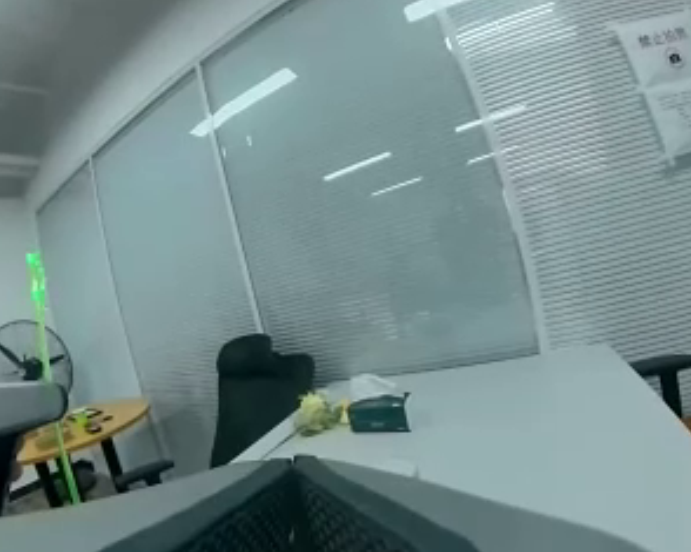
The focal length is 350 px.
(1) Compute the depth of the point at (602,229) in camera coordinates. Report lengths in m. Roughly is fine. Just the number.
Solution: 1.0
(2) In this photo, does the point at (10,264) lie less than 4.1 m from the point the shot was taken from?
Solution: Yes
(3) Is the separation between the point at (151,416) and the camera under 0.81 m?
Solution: No
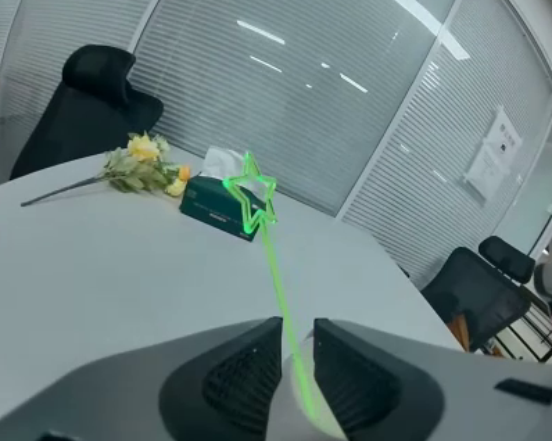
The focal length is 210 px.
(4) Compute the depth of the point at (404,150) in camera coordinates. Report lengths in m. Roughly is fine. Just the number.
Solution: 0.8
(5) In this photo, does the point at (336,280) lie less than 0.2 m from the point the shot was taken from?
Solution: No
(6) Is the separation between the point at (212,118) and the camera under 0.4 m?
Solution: No
